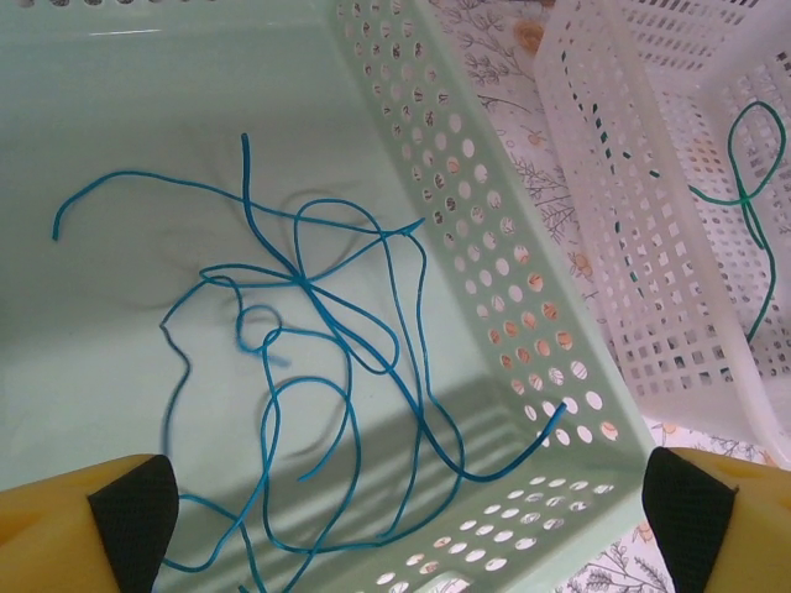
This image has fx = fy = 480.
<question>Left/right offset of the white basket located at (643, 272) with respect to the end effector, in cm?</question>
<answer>It's 13.3 cm to the right.</answer>
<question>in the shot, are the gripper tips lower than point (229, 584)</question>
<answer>No.</answer>
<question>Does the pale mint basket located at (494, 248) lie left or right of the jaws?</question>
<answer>Should be right.</answer>
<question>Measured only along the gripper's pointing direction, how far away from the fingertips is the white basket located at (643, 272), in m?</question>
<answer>About 0.176 m, forward only.</answer>
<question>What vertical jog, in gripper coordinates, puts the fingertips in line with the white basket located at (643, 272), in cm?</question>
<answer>You'd move 3.2 cm down.</answer>
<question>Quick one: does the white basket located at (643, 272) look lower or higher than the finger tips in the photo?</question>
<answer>In the photo, the white basket located at (643, 272) appears higher than the finger tips.</answer>
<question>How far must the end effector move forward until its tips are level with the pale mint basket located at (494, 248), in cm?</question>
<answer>Roughly 15.5 cm.</answer>
